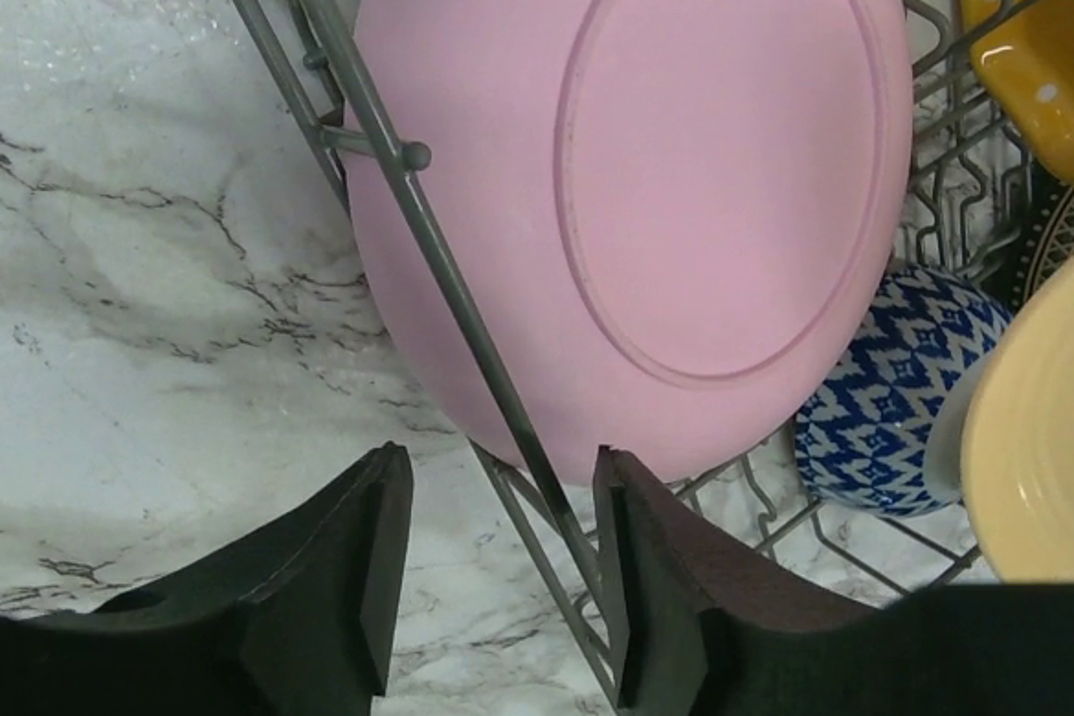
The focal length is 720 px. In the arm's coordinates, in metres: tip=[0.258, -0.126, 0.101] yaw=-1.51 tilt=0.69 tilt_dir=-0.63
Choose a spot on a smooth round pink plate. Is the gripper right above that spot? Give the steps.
Smooth round pink plate: pixel (661, 112)
Spot straight below the gripper: (433, 398)
Gap right in the picture ≈ 0.056 m
Gap up in the picture ≈ 0.068 m
Picture right, in the arm's axes = (cos(yaw), sin(yaw)) = (cos(-1.51), sin(-1.51)) = (0.061, -0.998)
Picture up, in the arm's axes = (-sin(yaw), cos(yaw)) = (0.998, 0.061)
Move = gap right · picture right + gap up · picture up = 0.056 · (0.061, -0.998) + 0.068 · (0.998, 0.061) = (0.071, -0.052) m
Goal = tip + move = (0.258, -0.126) + (0.071, -0.052) = (0.329, -0.178) m
Length of the move = √(0.071² + (-0.052)²) = 0.088 m
Lined up (within 0.02 m)? 0.088 ≥ 0.02, so no
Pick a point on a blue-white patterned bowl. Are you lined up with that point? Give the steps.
Blue-white patterned bowl: pixel (878, 430)
Spot straight below the gripper: (433, 398)
Gap right in the picture ≈ 0.182 m
Gap up in the picture ≈ -0.050 m
Picture right, in the arm's axes = (cos(yaw), sin(yaw)) = (cos(-1.51), sin(-1.51)) = (0.061, -0.998)
Picture up, in the arm's axes = (-sin(yaw), cos(yaw)) = (0.998, 0.061)
Move = gap right · picture right + gap up · picture up = 0.182 · (0.061, -0.998) + (-0.050) · (0.998, 0.061) = (-0.039, -0.185) m
Goal = tip + move = (0.258, -0.126) + (-0.039, -0.185) = (0.219, -0.311) m
Length of the move = √((-0.039)² + (-0.185)²) = 0.189 m
Lined up (within 0.02 m)? 0.189 ≥ 0.02, so no
